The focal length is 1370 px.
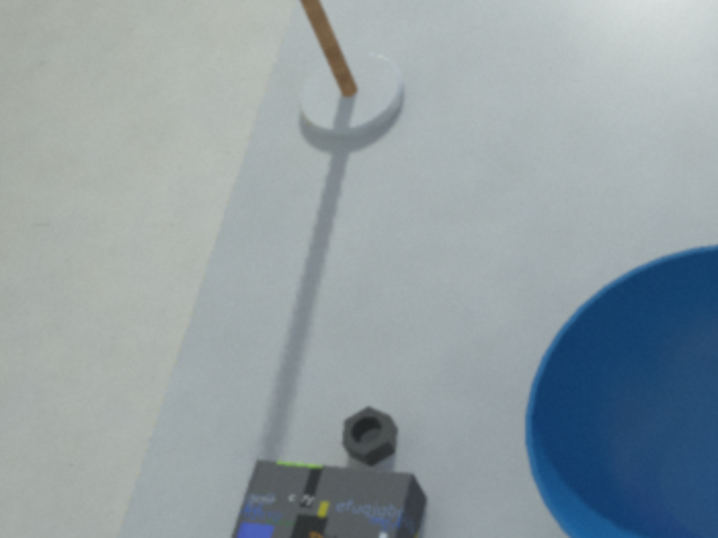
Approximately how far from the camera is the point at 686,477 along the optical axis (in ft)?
2.148

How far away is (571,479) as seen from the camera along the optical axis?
64.0cm

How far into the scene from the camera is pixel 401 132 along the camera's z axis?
33.76 inches

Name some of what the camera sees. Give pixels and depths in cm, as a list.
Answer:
- nut (364, 426): 72.9 cm
- box (325, 534): 67.0 cm

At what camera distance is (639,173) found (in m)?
0.783

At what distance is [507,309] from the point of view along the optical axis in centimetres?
75.4

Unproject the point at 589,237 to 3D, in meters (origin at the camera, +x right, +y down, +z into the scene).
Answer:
(0.129, -0.018, 0.767)

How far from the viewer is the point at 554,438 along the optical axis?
645 mm

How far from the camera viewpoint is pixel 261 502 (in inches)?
27.26

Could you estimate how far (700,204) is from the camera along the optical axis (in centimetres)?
75.7
